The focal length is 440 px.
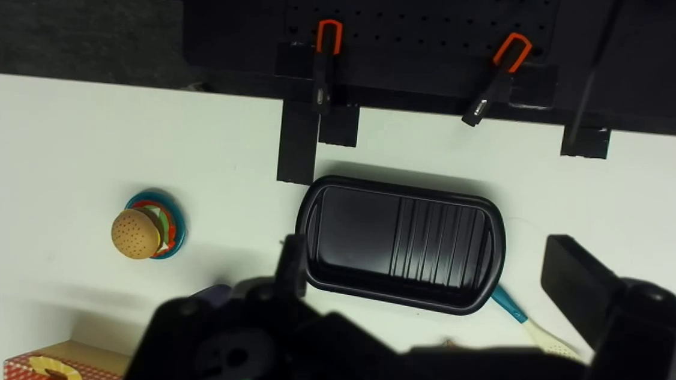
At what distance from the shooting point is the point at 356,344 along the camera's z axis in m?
0.089

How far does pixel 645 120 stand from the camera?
0.498 meters

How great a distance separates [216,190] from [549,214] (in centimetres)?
43.7

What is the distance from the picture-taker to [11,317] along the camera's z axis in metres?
0.735

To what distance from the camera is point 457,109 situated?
0.537 metres

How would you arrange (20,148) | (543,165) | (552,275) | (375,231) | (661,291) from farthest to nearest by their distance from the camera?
(20,148) → (375,231) → (543,165) → (552,275) → (661,291)

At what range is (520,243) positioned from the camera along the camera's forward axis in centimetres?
54.8

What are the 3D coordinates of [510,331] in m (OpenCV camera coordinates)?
(0.223, 0.184, 0.570)

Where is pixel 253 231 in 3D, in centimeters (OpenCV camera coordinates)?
(-11.9, 5.8, 61.8)

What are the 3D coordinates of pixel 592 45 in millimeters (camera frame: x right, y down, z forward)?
(280, -159, 487)

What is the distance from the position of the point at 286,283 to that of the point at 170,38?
1.509 meters

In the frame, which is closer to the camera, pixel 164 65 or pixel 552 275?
pixel 552 275

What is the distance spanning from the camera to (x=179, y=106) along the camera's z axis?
60.5 centimetres

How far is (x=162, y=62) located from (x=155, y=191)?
3.203ft

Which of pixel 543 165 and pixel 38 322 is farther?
pixel 38 322

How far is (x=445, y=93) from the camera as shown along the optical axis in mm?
527

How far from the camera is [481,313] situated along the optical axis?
573mm

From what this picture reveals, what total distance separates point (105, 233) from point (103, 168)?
100mm

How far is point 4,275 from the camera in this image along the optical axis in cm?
71.9

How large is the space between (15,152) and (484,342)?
73.5 cm

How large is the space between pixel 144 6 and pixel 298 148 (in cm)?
115.6

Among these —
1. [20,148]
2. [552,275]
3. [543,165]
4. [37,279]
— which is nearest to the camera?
[552,275]

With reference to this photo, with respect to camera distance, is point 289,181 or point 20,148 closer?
point 289,181
